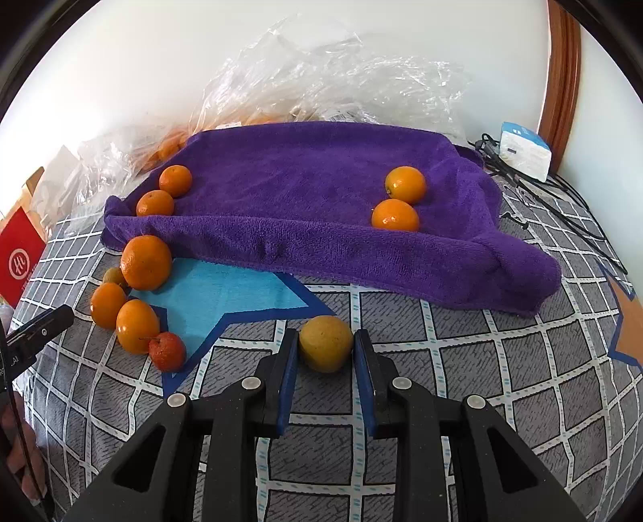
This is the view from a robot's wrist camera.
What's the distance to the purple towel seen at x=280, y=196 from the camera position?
0.214 m
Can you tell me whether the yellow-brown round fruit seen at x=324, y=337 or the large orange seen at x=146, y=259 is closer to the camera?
the yellow-brown round fruit
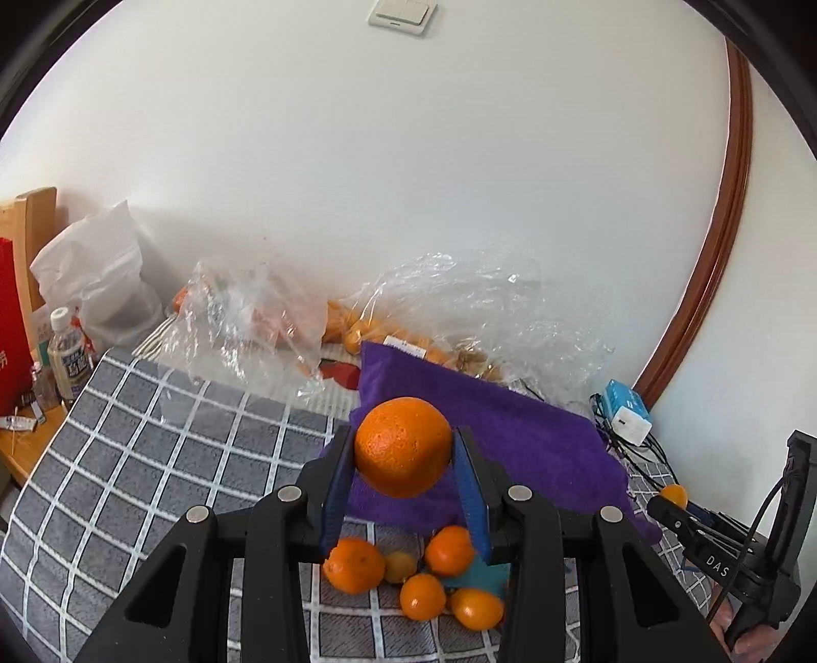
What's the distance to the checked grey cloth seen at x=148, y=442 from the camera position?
0.189 m
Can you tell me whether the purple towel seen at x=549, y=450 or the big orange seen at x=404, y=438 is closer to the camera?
the big orange
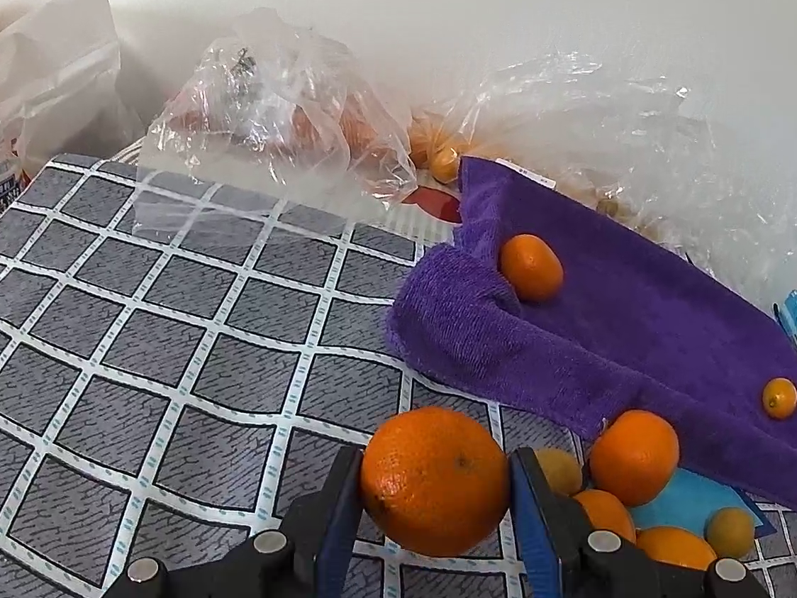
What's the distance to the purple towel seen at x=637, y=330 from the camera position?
0.284 m
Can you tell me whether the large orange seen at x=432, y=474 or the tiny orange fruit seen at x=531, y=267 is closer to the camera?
the large orange
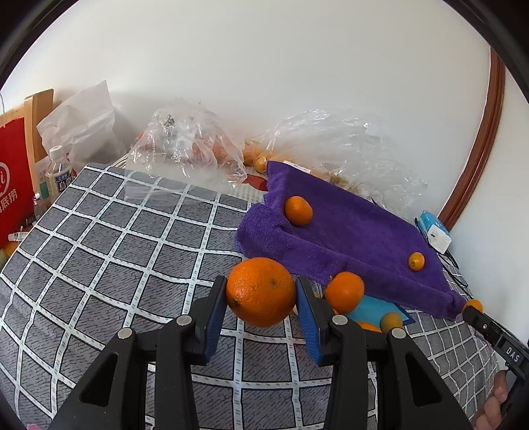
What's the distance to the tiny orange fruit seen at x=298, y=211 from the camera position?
0.255 m
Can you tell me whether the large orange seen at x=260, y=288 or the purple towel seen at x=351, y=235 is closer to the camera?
the large orange
